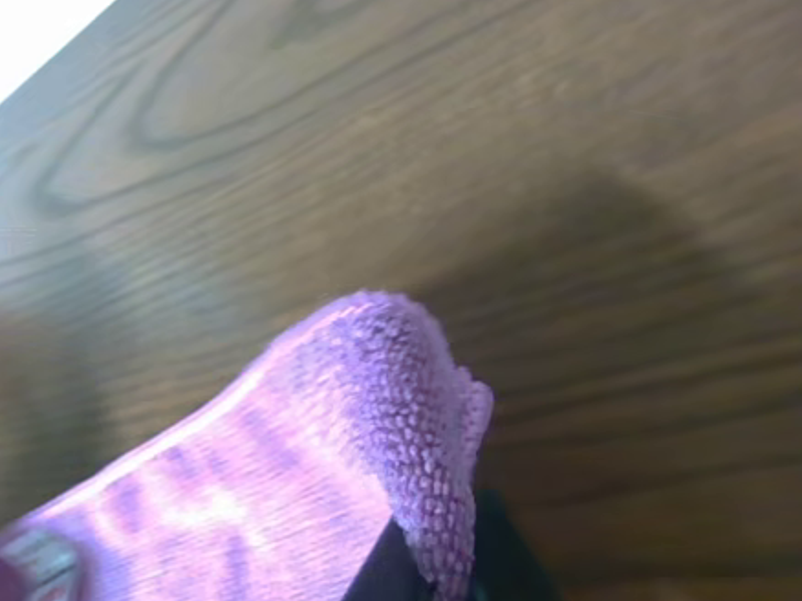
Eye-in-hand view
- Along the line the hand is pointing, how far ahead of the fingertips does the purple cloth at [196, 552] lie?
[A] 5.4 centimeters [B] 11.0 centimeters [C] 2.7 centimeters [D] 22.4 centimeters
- [A] 5.4 centimeters
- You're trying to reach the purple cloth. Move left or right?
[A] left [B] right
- [A] left
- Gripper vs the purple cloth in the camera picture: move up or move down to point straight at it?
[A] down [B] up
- [A] down
